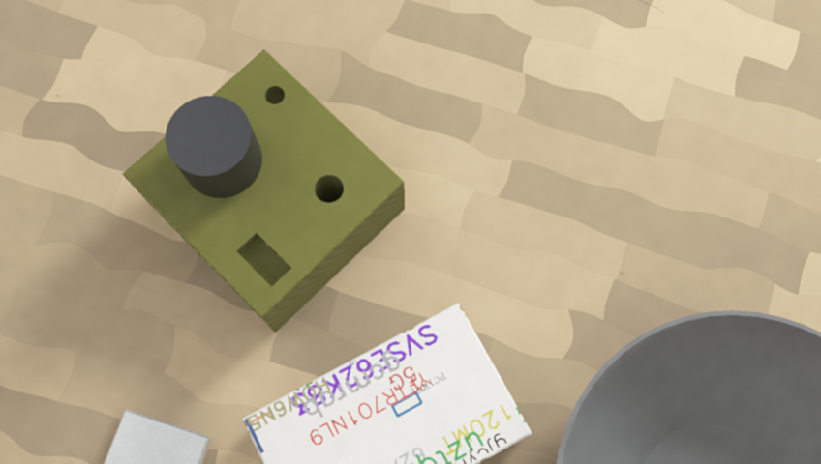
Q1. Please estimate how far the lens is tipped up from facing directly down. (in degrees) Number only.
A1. 15

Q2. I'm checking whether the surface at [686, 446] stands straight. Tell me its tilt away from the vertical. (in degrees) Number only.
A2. 90

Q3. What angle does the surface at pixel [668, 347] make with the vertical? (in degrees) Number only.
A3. 35

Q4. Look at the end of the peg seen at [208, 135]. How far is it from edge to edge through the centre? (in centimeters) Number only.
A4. 3.3

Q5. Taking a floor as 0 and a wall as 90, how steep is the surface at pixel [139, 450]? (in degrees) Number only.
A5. 0

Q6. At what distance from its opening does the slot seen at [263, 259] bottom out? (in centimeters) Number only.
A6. 0.7

